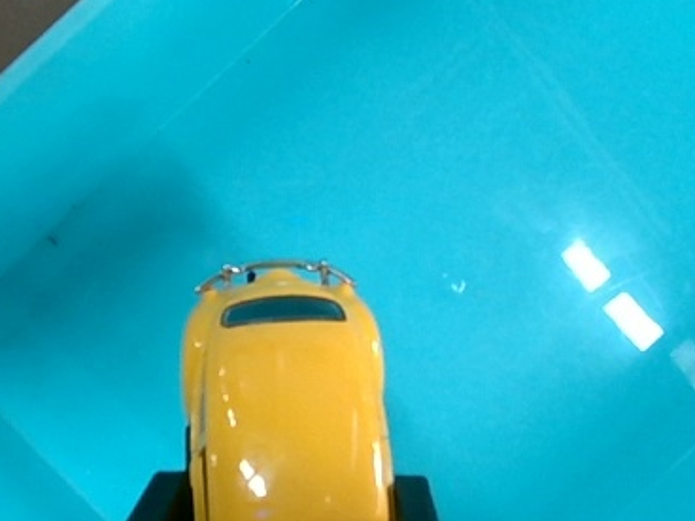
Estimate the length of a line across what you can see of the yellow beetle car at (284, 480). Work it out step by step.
Actual size ≈ 3.8 cm
Edges: (191, 480), (391, 480)
Size in pixels = 391 - 191 = 200 px
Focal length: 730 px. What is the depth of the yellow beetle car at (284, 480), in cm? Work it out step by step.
Depth = focal length × actual size / size in pixels = 730 × 3.8 / 200 = 13.9 cm
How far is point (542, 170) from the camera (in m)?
0.263
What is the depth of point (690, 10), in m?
0.261
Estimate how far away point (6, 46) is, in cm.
25.1
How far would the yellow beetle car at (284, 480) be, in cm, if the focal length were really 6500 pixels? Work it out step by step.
Depth = focal length × actual size / size in pixels = 6500 × 3.8 / 200 = 123.5 cm
